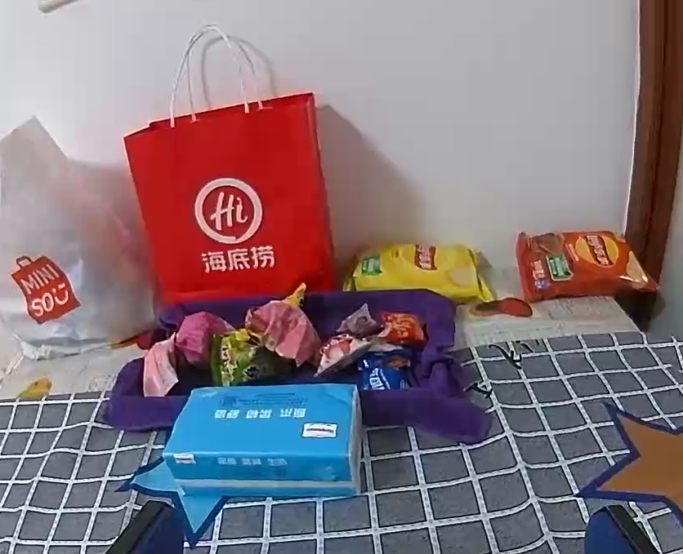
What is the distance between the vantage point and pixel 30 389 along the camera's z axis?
0.564m

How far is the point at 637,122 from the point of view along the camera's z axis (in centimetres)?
62.0

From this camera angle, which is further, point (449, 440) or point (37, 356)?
point (37, 356)

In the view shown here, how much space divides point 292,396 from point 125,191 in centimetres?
45.3

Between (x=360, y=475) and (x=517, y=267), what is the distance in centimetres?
45.3

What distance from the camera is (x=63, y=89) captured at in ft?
1.988

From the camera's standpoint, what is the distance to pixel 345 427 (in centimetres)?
36.8

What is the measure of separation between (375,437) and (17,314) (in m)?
0.525

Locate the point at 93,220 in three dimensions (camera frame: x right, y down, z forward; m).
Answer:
(-0.318, -0.083, 0.592)

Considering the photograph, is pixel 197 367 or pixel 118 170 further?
pixel 118 170

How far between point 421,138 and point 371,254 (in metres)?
0.173

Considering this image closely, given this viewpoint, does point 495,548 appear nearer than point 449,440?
Yes

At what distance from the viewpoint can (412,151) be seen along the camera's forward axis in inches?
26.17

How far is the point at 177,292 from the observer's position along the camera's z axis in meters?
0.644

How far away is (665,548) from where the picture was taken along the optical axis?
267mm

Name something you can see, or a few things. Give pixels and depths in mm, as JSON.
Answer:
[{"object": "tissue pack", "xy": [270, 436], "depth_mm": 366}]

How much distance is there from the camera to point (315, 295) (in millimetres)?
618

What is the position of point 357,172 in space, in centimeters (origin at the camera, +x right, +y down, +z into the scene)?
(2.0, -14.4, 67.9)
